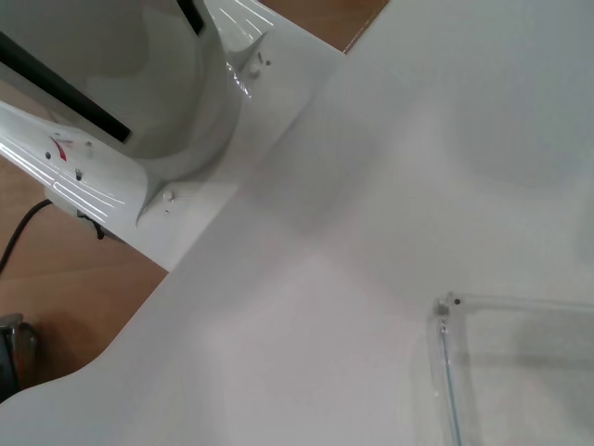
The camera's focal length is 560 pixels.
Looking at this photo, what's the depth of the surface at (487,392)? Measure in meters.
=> 0.267m
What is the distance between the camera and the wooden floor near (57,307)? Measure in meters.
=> 0.718m
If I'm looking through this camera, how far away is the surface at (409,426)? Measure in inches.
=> 10.6in
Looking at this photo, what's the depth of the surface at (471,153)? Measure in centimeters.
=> 27.8cm
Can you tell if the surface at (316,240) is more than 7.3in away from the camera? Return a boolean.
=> true
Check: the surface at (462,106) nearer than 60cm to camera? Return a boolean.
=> true
